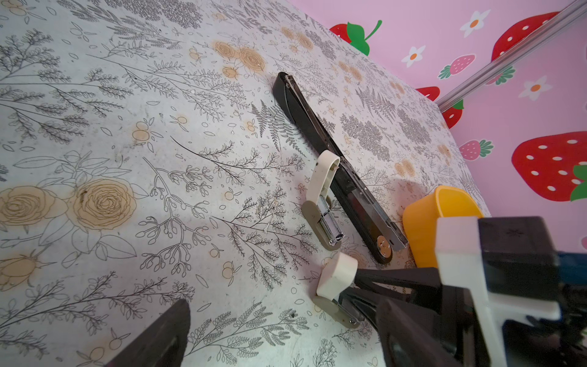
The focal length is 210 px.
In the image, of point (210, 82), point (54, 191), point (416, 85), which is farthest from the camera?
point (416, 85)

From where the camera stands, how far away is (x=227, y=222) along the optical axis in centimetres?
20.0

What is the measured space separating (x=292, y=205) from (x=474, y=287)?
0.168 metres

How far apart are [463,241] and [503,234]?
1.7 cm

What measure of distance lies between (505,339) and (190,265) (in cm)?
22.6

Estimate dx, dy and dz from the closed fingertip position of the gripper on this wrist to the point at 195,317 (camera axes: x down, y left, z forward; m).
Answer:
(0.040, 0.069, 0.065)

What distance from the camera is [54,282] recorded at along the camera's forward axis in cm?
13.0

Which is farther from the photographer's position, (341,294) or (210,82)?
(210,82)

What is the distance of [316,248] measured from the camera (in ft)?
0.789

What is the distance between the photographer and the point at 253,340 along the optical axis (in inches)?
6.83

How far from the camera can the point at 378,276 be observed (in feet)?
0.642

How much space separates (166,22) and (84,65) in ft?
0.385

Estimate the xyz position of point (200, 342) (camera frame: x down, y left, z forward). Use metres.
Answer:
(0.106, 0.064, 0.155)

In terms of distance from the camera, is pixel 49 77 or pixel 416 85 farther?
pixel 416 85

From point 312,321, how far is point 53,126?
0.272 meters

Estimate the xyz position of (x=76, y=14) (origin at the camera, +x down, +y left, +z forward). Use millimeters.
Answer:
(-164, 205, 202)

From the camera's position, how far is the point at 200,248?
180mm

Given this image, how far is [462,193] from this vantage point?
35.5 centimetres

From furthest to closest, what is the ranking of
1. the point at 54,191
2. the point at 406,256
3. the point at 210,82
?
the point at 406,256, the point at 210,82, the point at 54,191

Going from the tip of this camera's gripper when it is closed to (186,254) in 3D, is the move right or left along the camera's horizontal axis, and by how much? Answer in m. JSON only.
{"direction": "left", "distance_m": 0.082}

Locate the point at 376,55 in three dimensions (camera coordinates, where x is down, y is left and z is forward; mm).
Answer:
(-382, -272, 612)

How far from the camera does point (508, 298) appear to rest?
0.344 ft

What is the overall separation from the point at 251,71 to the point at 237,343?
31.2 centimetres

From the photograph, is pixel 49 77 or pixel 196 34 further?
pixel 196 34

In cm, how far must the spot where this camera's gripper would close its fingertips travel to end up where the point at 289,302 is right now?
11.8

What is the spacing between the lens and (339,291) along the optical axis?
0.184 m

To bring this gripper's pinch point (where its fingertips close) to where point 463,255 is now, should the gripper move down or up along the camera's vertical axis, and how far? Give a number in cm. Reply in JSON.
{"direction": "up", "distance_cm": 2.0}
